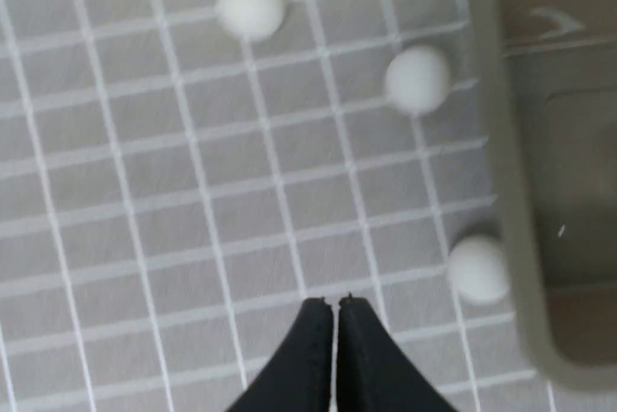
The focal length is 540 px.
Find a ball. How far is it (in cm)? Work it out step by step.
Pixel: (419, 78)
Opposite edges: (418, 46), (418, 114)
Size in pixels = 114 - 46 = 68 px
True size: about 3.9 cm
Distance = focal length * true size / size in pixels = 540 * 3.9 / 68 = 31.0 cm
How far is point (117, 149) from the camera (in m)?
0.340
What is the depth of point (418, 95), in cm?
31.5
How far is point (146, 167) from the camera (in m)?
0.340
